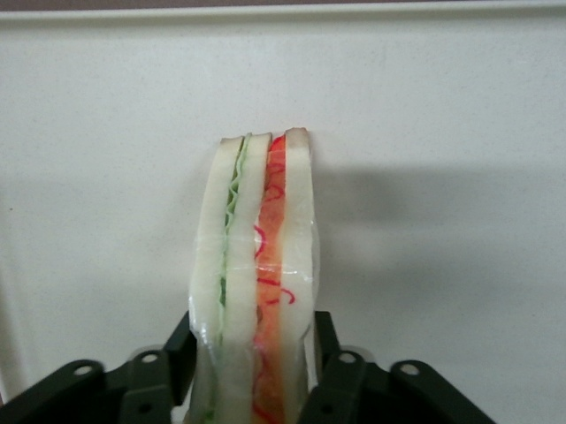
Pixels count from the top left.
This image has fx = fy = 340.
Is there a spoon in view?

No, there is no spoon in view.

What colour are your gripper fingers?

Your gripper fingers are black.

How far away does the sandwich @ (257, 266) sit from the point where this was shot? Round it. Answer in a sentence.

From the viewpoint of this photo, the sandwich @ (257, 266) is 13 cm away.

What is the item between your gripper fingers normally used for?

It looks like a sandwich, which is normally eaten as food.

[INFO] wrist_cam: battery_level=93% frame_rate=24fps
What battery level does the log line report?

The log line reports a battery level of 93%.

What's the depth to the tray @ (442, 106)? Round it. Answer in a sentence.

The camera sees the tray @ (442, 106) at a depth of 17 cm.

